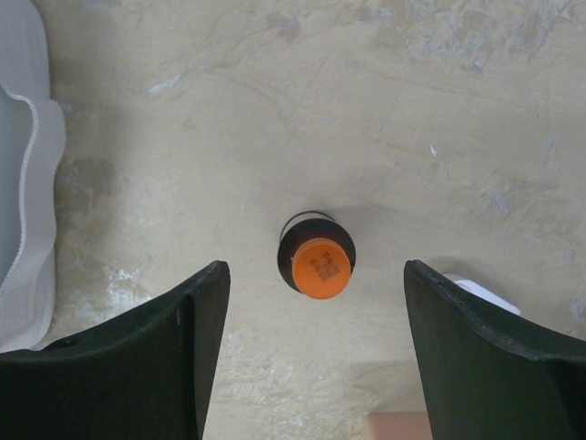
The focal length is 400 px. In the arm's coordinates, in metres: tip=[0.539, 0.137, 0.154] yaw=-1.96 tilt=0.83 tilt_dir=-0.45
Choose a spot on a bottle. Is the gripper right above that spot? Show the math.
Bottle: pixel (317, 249)
Where the gripper would land: (311, 252)
Offset right in the picture ≈ 0.003 m
Offset up in the picture ≈ 0.001 m
Picture right, in the arm's axes = (cos(yaw), sin(yaw)) = (cos(-1.96), sin(-1.96)) = (-0.379, -0.925)
Picture up, in the arm's axes = (-sin(yaw), cos(yaw)) = (0.925, -0.379)
Move = offset right × picture right + offset up × picture up = 0.003 × (-0.379, -0.925) + 0.001 × (0.925, -0.379) = (0.000, -0.003) m
Target = tip + move = (0.539, 0.137) + (0.000, -0.003) = (0.539, 0.134) m
Length of the move = √(0.000² + (-0.003)²) = 0.003 m
Lined up (within 0.02 m)? 0.003 < 0.02, so yes
